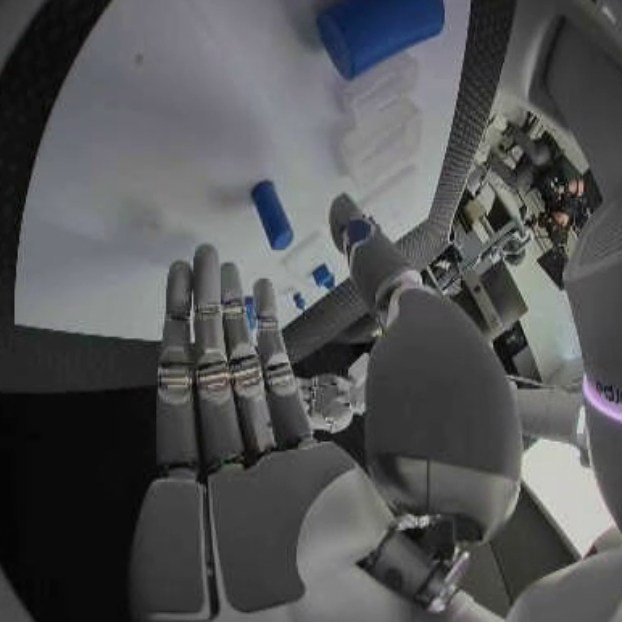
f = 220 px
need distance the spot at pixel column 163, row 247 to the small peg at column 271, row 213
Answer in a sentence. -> Measured in 3D, the distance from the spot at pixel column 163, row 247 to the small peg at column 271, row 213 is 82 millimeters.
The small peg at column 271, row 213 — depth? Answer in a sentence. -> From the viewpoint of this photo, the small peg at column 271, row 213 is 128 millimeters away.
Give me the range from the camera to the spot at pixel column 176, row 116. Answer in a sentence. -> From the look of it, the spot at pixel column 176, row 116 is 80 millimeters from the camera.
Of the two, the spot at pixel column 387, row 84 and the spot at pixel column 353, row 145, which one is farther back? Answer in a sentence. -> Of the spot at pixel column 387, row 84 and the spot at pixel column 353, row 145, the more distant from the viewpoint is the spot at pixel column 353, row 145.
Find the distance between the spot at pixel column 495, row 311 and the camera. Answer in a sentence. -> The depth at the spot at pixel column 495, row 311 is 921 millimeters.
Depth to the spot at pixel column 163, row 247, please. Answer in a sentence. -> The depth at the spot at pixel column 163, row 247 is 133 millimeters.
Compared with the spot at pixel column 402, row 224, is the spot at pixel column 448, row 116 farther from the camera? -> No.
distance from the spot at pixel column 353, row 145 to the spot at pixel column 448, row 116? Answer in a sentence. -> The distance from the spot at pixel column 353, row 145 to the spot at pixel column 448, row 116 is 119 millimeters.
